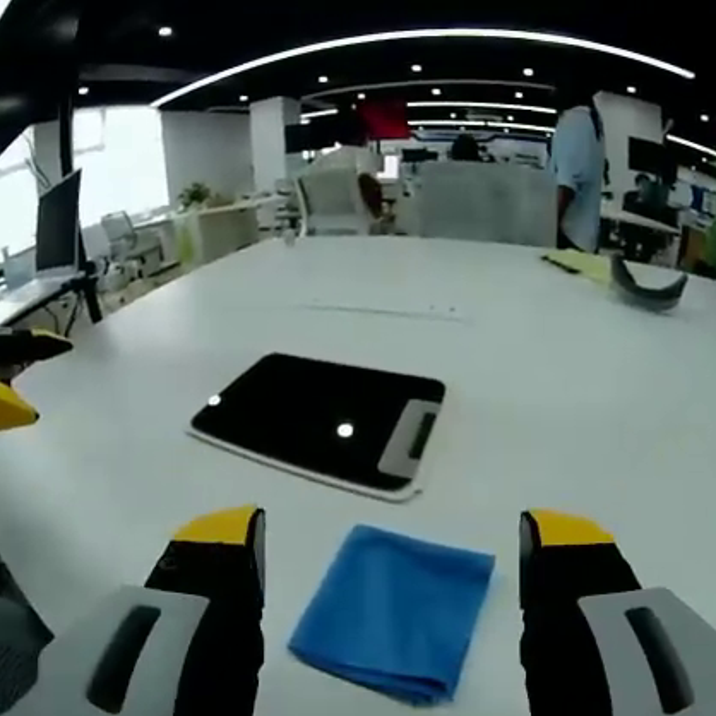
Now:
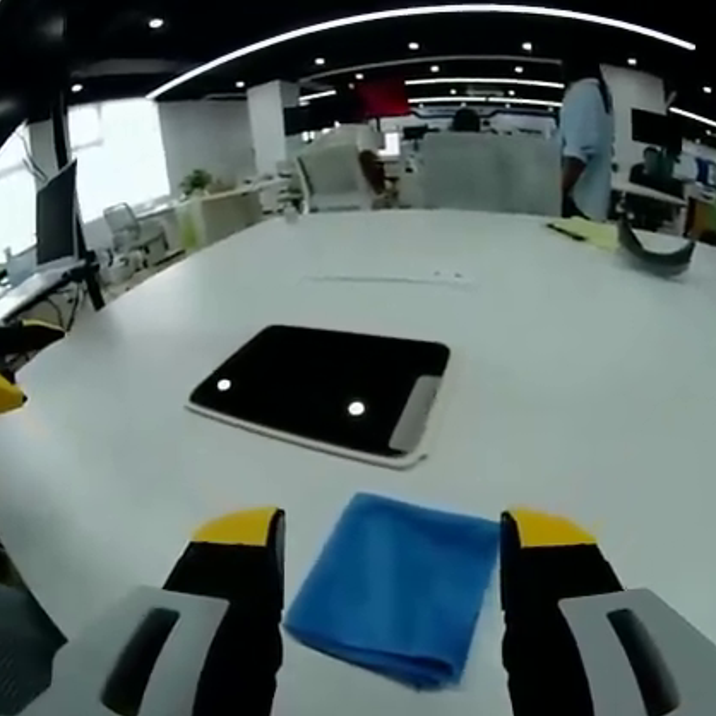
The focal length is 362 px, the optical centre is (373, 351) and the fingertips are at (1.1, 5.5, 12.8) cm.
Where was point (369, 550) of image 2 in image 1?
[367, 579]
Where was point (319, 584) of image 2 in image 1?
[321, 610]
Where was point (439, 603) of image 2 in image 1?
[434, 628]
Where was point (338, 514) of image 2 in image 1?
[338, 545]
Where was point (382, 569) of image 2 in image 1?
[380, 597]
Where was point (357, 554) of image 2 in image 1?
[356, 582]
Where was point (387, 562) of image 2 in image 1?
[386, 591]
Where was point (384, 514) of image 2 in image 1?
[382, 546]
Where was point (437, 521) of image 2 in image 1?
[433, 553]
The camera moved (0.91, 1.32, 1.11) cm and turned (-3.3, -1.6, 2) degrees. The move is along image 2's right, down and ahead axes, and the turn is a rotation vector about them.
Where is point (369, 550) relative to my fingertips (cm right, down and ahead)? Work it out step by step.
Same point in image 1: (367, 579)
Lens distortion: too large to triangulate
Depth ~ 17.8 cm
Right of the camera ~ -0.2 cm
Down from the camera ~ 11.0 cm
Offset = (right, down, depth) - fingertips = (-0.2, 11.0, 17.8) - (1.1, 5.5, 12.8) = (-1.3, 5.5, 5.0) cm
Between the fingers? no
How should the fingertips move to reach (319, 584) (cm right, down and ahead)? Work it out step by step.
Same point in image 1: (321, 610)
Lens distortion: noticeable, but triangulation still works here
With the camera's turn undone = (321, 610) rotated by (3.3, 1.6, -2) degrees = (341, 580)
Shift in x = 341 - 319 = 22 px
Pixels from centre = 341 - 373 = -32 px
Depth = (focal length * move right - pixels from centre * move ahead) / shift = (362 * 0.91 - (-32) * 1.11) / 22 = (329.42 - (-35.52)) / 22 = 364.94 / 22 = 16.6 cm
Right of the camera ~ -2.9 cm
Down from the camera ~ 12.7 cm
Offset = (right, down, depth) - fingertips = (-2.9, 12.7, 16.6) - (1.1, 5.5, 12.8) = (-4.0, 7.2, 3.8) cm
Between the fingers? no
